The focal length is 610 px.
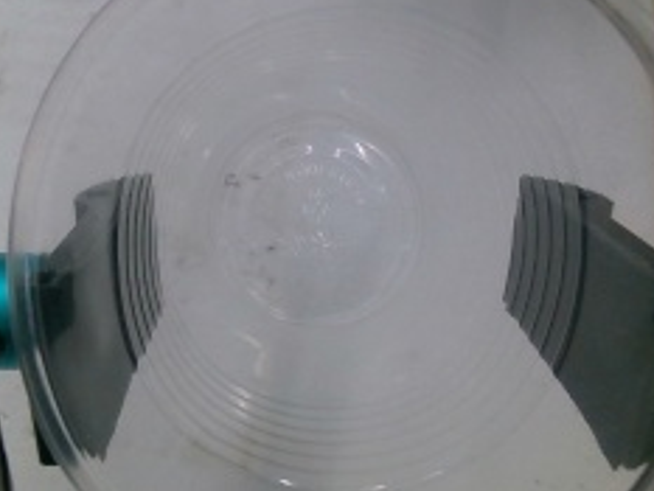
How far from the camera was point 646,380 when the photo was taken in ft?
0.28

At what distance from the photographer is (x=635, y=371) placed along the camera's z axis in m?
0.09

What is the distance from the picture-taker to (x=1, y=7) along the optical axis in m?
0.24

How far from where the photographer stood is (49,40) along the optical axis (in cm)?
23.5

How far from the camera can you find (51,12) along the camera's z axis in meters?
0.24

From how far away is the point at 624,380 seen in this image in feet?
0.29

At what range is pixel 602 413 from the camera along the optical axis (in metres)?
0.09

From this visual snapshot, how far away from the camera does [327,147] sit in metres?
0.12
